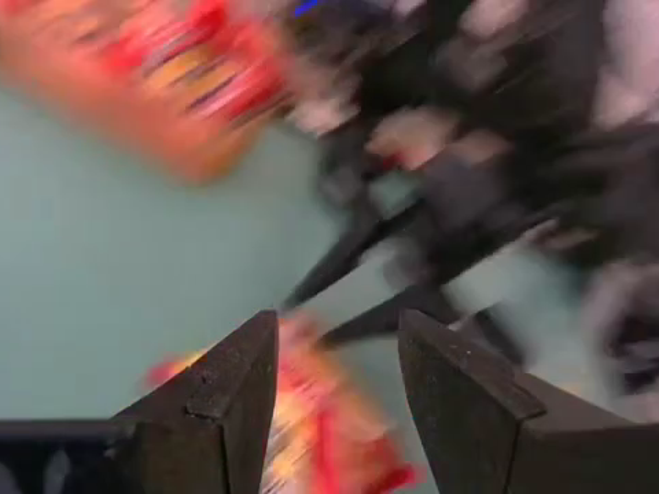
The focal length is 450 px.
(1) Going by depth from the camera, is pixel (397, 231) the nearer one relative to pixel (56, 102)?
Solution: yes
(2) Which is farther out, pixel (254, 430) or pixel (73, 264)?
Solution: Pixel (73, 264) is further away.
(3) Kindly provide the distance between pixel (56, 102) and pixel (397, 231).
Solution: Close to 12.3 inches.
(4) Distance to pixel (290, 132) exceeds distance to pixel (357, 323) by how much?
Solution: Estimated 9.2 inches.
(5) How far from pixel (290, 132) is pixel (73, 264)?
Solution: approx 11.8 inches
